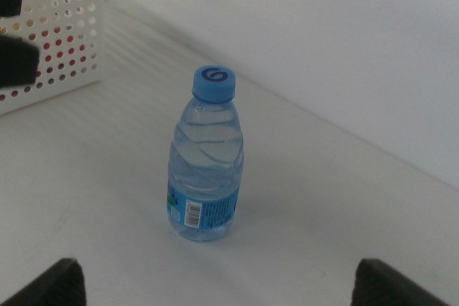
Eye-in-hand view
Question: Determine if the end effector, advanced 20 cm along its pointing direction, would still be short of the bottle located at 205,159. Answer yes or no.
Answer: Yes.

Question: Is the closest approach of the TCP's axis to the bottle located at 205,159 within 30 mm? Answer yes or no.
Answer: No.

